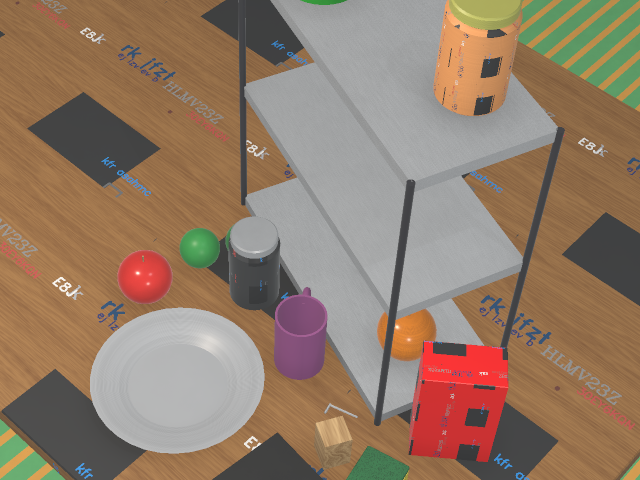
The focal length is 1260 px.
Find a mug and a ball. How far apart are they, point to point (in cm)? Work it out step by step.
Mug: at (300, 349), depth: about 161.7 cm
Ball: at (199, 248), depth: about 174.2 cm
Offset across the image: about 19.1 cm
Depth offset = 174.2 - 161.7 = 12.5 cm
Straight-line distance = sqrt(offset across the image^2 + depth offset^2) = sqrt(19.1^2 + 12.5^2) = 22.8 cm
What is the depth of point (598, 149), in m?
1.97
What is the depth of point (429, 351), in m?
1.50
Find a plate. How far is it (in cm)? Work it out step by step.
Position in the image: (177, 380)
Opposite edges: (90, 381), (263, 381)
Apparent size = 263 - 90 = 173 px
Physical size: about 22.3 cm
Distance = focal length * physical size / apparent size = 1260 * 22.3 / 173 = 162.4 cm
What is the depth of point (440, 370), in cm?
148.1
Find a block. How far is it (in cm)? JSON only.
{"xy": [333, 442], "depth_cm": 154.7}
